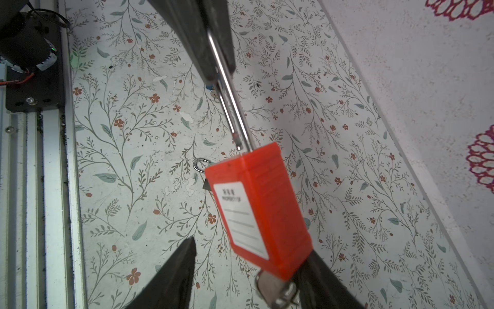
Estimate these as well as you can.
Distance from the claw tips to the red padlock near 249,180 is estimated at 53 millimeters.
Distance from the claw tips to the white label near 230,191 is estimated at 43 millimeters.
